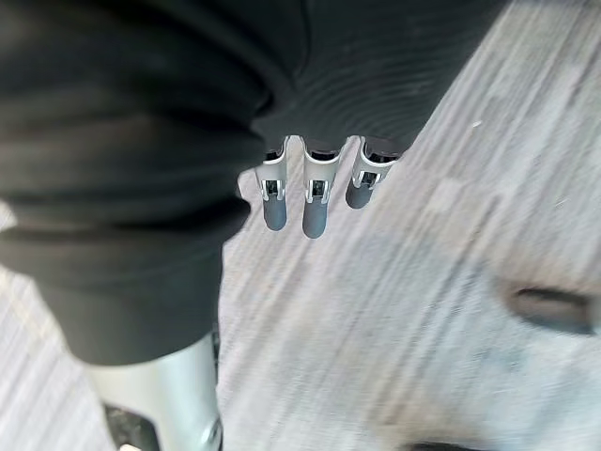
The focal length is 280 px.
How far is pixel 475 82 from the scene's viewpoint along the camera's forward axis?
53.3 cm

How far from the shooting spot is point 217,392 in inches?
25.05

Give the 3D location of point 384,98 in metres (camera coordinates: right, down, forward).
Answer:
(0.022, -0.033, 0.068)

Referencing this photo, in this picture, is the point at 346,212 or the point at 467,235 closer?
the point at 467,235

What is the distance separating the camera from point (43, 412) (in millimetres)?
874

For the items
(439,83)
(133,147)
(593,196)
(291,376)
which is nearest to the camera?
(133,147)

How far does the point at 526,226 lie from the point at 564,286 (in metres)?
0.10

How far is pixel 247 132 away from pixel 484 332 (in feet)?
1.77

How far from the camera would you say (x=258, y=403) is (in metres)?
0.59

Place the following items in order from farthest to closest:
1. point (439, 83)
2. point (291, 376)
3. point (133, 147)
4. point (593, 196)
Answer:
1. point (291, 376)
2. point (593, 196)
3. point (439, 83)
4. point (133, 147)

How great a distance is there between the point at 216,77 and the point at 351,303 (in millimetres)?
543

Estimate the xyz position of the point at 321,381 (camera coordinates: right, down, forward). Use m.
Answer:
(0.055, 0.281, 0.548)

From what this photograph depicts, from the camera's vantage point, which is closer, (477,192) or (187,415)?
(187,415)

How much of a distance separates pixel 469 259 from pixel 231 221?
52.8 cm

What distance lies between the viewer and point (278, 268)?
632mm

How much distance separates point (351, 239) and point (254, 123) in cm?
52.7

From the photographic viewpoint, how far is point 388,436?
0.49 metres

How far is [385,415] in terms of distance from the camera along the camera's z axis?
1.617 feet

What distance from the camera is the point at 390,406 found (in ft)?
1.62

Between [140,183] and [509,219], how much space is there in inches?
22.60

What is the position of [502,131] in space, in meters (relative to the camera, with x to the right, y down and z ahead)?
(0.371, -0.187, 0.500)

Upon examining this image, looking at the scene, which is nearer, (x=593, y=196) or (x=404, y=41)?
(x=404, y=41)

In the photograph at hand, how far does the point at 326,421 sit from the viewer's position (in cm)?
53.1
